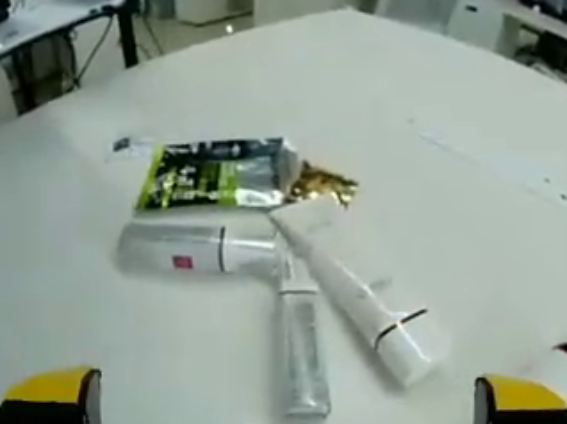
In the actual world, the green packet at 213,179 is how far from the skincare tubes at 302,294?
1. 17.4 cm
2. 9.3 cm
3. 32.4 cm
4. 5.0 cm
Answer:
1. 17.4 cm
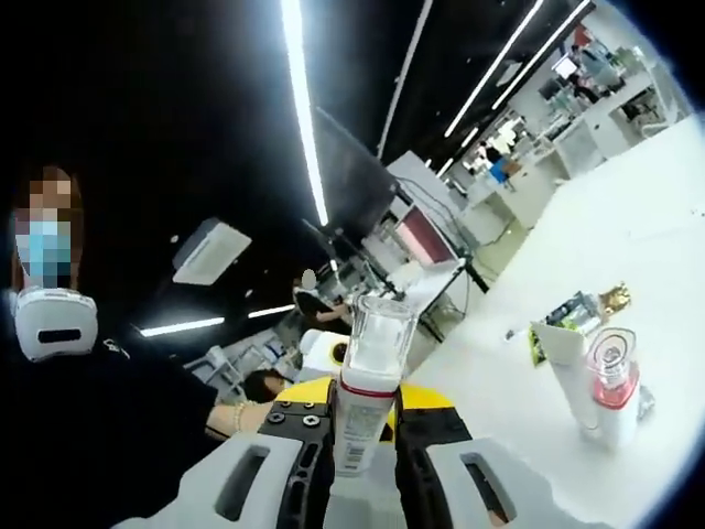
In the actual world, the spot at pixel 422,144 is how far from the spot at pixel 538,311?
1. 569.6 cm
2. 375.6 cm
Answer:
1. 569.6 cm
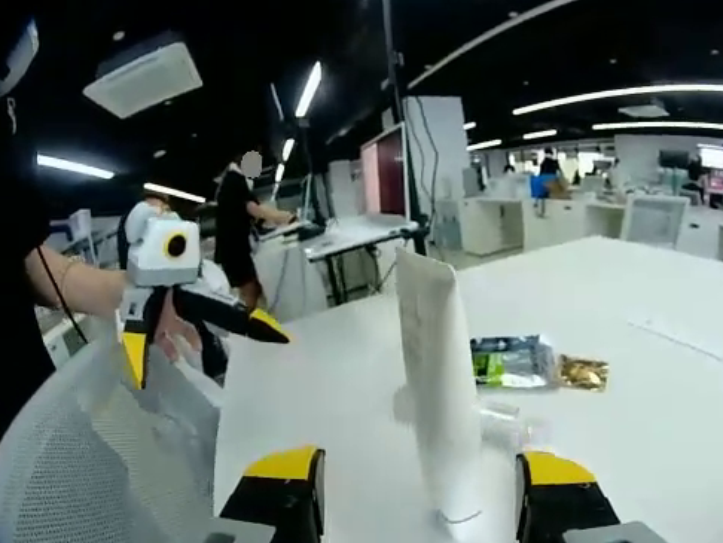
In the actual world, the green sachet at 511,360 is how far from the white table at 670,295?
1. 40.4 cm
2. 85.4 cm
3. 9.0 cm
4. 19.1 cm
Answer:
1. 40.4 cm
